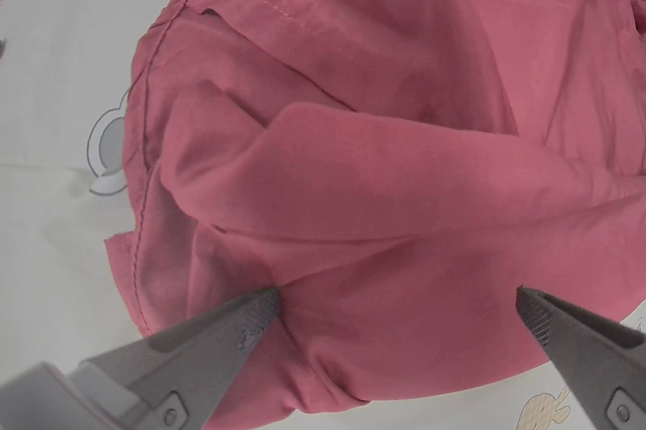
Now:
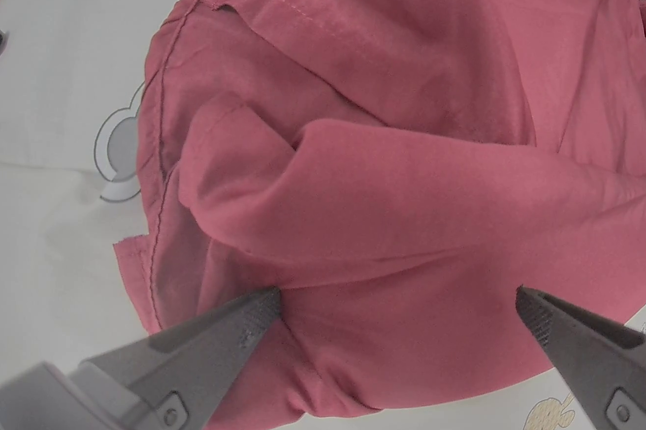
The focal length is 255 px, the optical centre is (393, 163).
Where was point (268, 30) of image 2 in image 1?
[251, 31]
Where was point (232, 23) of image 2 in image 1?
[215, 25]
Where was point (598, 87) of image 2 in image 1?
[586, 80]
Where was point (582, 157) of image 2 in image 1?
[570, 150]
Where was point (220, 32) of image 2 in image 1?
[205, 35]
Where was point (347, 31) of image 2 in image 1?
[326, 30]
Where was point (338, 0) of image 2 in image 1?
[317, 1]
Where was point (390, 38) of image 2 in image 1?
[368, 35]
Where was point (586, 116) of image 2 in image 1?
[573, 109]
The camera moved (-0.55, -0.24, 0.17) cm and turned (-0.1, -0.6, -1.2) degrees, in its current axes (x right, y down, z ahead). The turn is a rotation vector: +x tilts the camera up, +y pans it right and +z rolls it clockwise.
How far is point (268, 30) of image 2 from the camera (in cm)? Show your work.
Same point in image 1: (251, 31)
Lens distortion: too large to triangulate
Depth by eye ≈ 7.1 cm
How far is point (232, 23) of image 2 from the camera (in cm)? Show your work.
Same point in image 1: (215, 25)
Lens distortion: too large to triangulate
Depth by eye ≈ 6.7 cm
